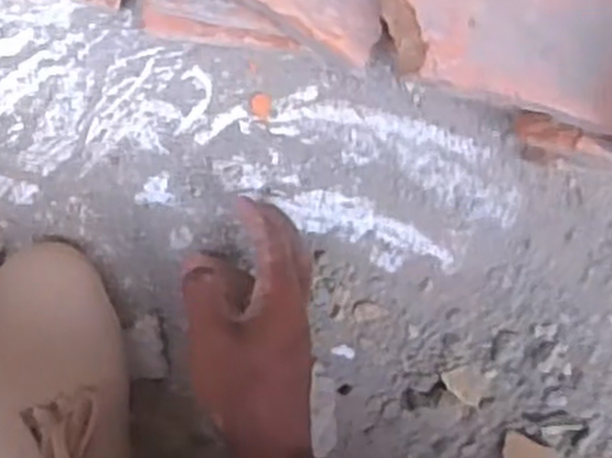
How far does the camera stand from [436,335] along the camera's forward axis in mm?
632

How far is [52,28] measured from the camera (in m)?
0.534

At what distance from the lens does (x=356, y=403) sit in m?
0.615

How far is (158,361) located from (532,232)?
27.5 centimetres

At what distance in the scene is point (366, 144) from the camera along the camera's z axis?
0.601 m

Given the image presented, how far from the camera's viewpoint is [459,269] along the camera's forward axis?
633mm

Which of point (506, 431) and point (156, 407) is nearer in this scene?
point (156, 407)

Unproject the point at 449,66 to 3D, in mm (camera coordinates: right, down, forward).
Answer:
(65, -76, 410)

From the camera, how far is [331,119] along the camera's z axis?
0.591m

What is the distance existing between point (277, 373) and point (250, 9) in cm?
25.5

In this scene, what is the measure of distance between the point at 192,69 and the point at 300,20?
0.486 feet

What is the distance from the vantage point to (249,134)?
577mm

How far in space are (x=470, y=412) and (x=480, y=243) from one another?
0.116m

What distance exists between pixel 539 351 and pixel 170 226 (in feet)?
0.890

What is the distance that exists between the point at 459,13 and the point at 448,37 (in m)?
0.012

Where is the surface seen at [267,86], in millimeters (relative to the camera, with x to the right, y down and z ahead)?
(-27, -95, 575)

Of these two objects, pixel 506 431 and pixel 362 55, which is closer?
pixel 362 55

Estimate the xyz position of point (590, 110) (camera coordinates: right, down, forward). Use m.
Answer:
(0.136, -0.059, 0.443)

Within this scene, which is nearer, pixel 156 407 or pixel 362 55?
pixel 362 55

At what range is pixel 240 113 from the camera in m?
0.573

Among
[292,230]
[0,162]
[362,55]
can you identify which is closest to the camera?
[362,55]

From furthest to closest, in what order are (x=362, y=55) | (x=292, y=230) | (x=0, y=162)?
(x=292, y=230)
(x=0, y=162)
(x=362, y=55)

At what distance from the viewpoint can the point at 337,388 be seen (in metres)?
0.610
